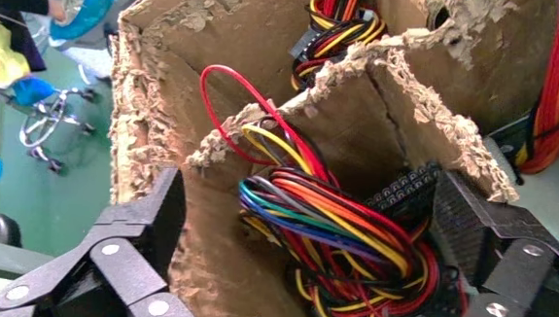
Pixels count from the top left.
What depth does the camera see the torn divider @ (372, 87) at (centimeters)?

roughly 17.0 cm

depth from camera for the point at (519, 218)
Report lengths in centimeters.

roughly 11.4 cm

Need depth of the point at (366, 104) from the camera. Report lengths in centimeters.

roughly 17.7 cm

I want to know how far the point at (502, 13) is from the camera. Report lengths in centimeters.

roughly 16.3 cm

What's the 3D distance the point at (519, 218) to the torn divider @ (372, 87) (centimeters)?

roughly 7.7 cm

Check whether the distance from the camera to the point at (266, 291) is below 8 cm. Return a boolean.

false

